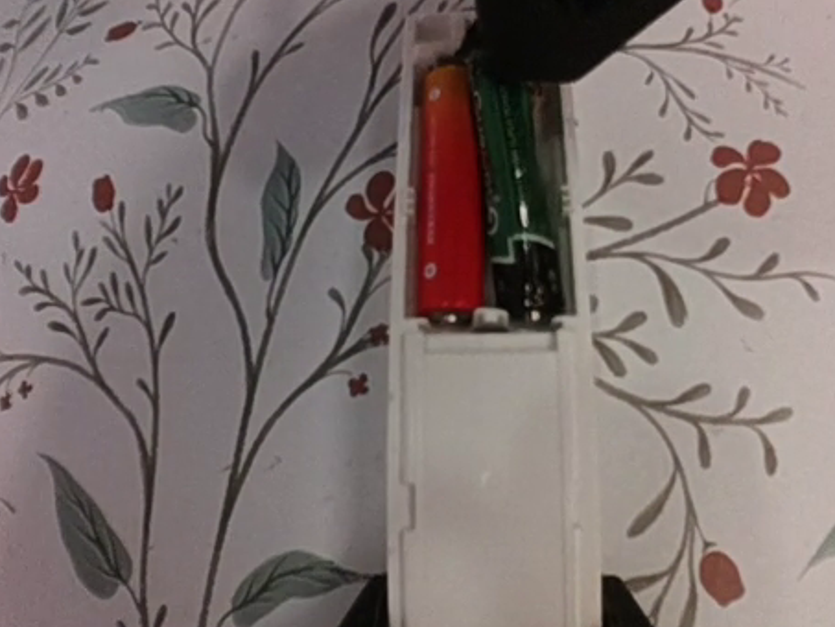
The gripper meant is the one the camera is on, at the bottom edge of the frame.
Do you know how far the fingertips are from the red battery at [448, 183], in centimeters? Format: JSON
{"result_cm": 6.8}

